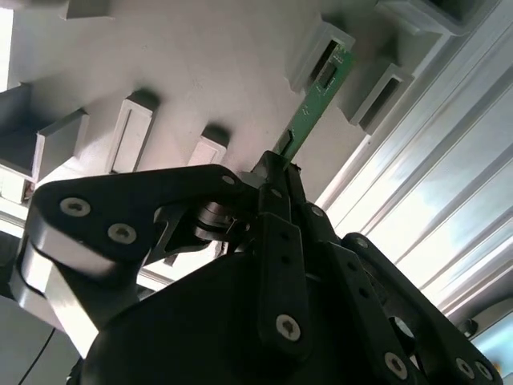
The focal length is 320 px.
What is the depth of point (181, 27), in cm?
16.9
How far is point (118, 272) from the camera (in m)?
0.07
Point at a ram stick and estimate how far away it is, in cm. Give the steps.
Pixel: (313, 105)
Edges: (285, 159), (345, 45)
Apparent size = √((345 − 285)² + (159 − 45)²) = 129 px
Actual size ≈ 6.0 cm
Depth = focal length × actual size ÷ apparent size = 320 × 6.0 ÷ 129 = 14.9 cm
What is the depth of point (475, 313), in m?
0.28
